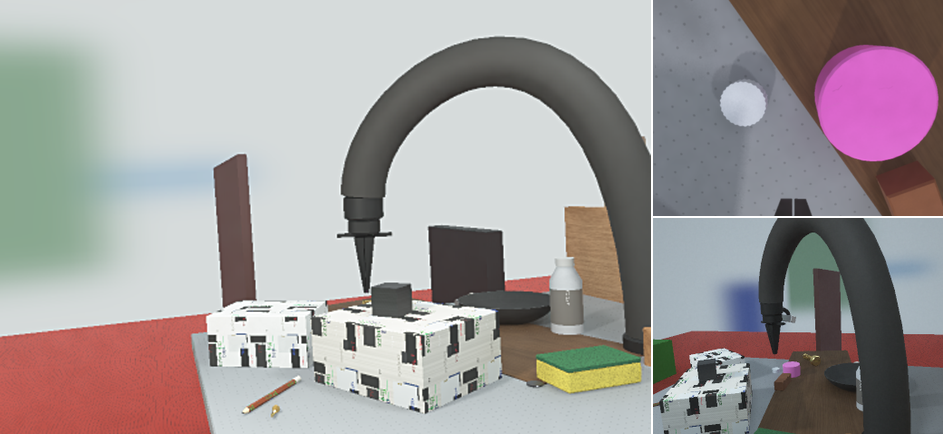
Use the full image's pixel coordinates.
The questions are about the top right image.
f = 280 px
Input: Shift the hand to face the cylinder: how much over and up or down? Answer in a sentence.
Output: You point straight at the cylinder after moving 39 mm right and 34 mm up.
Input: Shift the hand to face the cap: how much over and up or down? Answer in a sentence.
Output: You point straight at the cap after moving 29 mm left and 26 mm up.
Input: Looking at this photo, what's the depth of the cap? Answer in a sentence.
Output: Relative to the camera, the cap sits at a depth of 165 mm.
